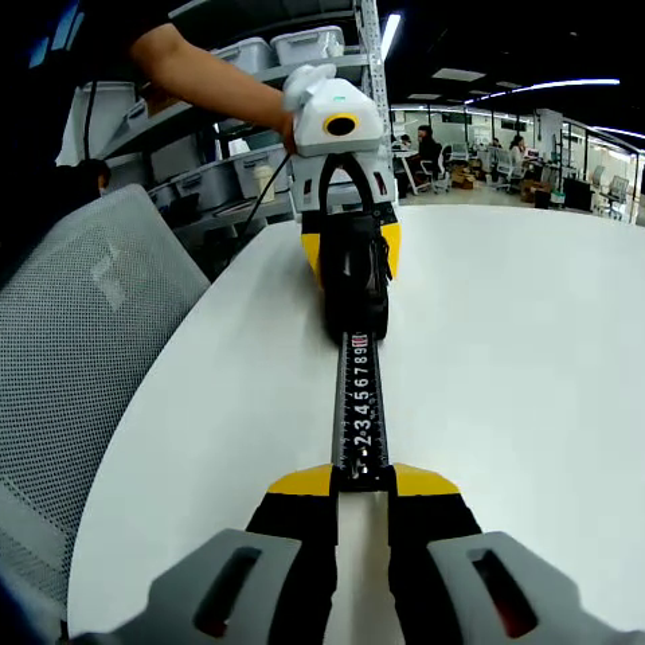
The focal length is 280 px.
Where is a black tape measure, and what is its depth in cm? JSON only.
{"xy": [359, 415], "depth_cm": 14.4}
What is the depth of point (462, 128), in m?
4.55
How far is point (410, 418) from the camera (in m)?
0.16
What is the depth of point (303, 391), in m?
0.18
